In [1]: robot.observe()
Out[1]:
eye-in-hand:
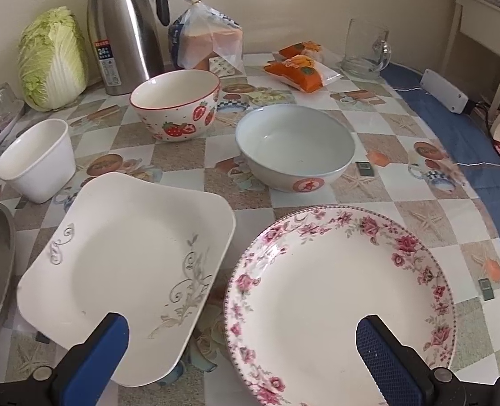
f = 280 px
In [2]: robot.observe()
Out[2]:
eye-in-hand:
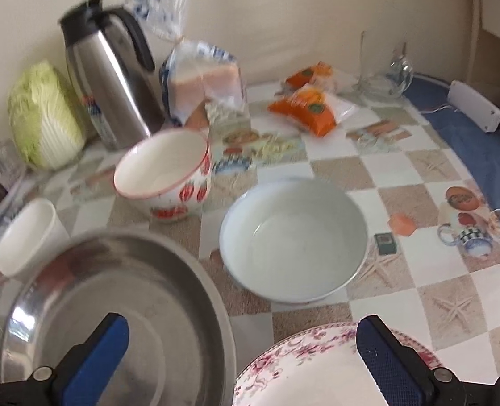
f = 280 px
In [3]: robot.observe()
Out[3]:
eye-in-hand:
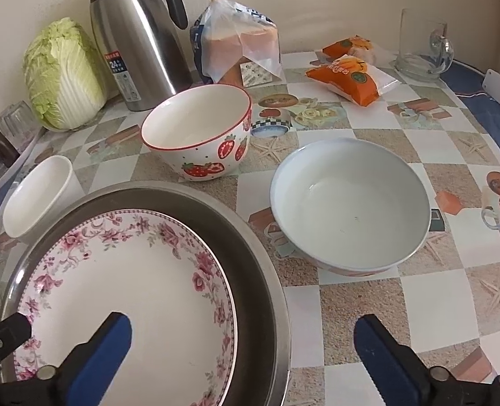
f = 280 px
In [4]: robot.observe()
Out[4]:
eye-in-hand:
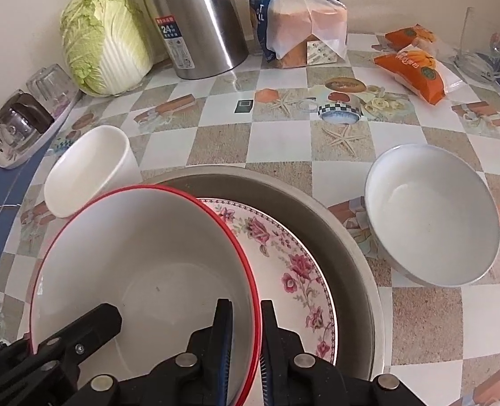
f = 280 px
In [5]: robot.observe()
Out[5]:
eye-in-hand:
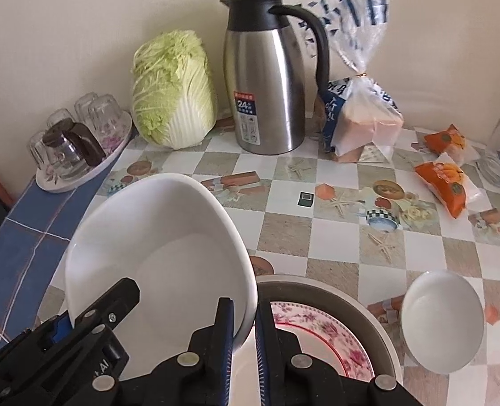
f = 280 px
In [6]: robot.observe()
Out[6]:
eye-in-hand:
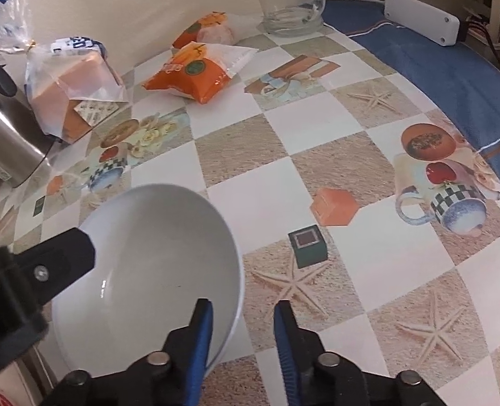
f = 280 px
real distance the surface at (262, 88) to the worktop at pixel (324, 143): 4 inches
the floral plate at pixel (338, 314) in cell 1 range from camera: 7 inches
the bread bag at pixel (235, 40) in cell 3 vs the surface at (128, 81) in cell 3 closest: the bread bag at pixel (235, 40) in cell 3
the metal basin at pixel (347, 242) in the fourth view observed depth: 6 inches
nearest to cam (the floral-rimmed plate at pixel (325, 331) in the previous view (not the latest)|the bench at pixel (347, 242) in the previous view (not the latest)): the floral-rimmed plate
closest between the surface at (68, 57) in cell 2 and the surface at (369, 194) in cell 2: the surface at (369, 194) in cell 2
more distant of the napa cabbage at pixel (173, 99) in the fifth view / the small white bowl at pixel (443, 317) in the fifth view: the napa cabbage
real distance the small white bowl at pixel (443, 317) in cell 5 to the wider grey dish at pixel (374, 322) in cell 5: 4 inches
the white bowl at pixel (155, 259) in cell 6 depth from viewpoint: 6 inches
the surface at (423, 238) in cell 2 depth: 9 inches
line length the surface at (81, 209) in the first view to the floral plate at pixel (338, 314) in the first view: 10 inches
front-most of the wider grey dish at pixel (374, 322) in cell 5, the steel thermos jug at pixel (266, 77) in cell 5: the wider grey dish
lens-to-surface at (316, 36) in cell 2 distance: 18 inches
